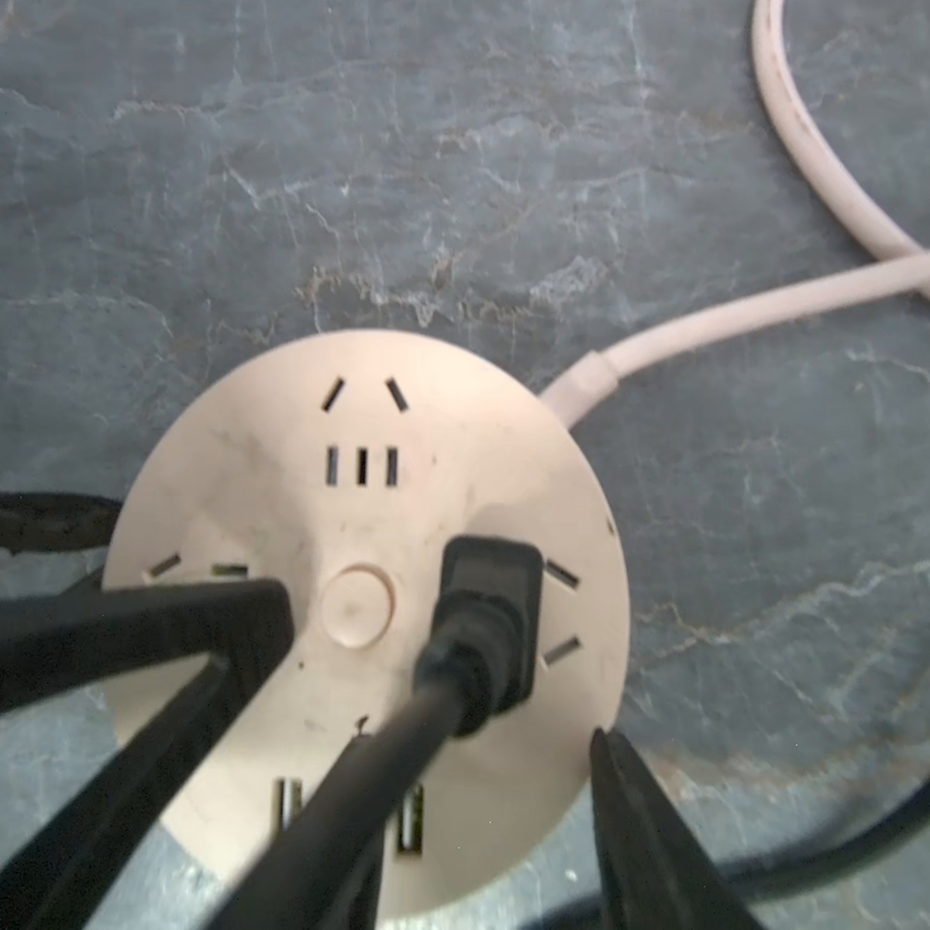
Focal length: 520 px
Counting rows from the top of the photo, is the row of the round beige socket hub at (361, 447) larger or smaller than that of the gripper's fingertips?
Smaller.
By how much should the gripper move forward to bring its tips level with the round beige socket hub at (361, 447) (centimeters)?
Roughly 3.5 cm.
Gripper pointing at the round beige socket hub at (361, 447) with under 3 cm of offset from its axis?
No.
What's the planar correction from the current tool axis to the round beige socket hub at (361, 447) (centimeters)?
Left: 2.7 cm; up: 4.2 cm.
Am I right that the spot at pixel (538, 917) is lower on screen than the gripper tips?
Yes.
